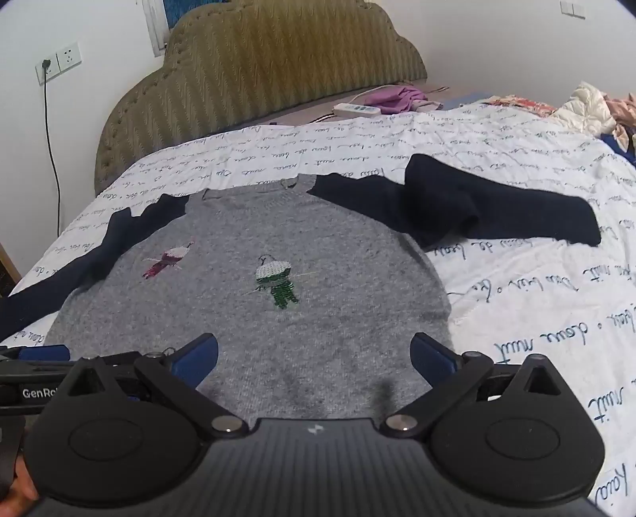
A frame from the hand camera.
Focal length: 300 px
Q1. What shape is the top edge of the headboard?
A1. The top edge of the headboard is curved, with a scalloped arch.

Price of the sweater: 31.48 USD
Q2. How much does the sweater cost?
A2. The sweater costs 31.48 USD.

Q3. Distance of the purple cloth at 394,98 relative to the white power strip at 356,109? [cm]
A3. around 16.1 centimetres

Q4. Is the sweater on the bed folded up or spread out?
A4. Spread out

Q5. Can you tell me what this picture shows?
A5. A gray sweater with dark sleeves lies on a bed with a white, writing-patterned sheet, with a black two-jawed gripper in the foreground.

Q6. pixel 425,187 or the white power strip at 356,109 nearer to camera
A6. pixel 425,187

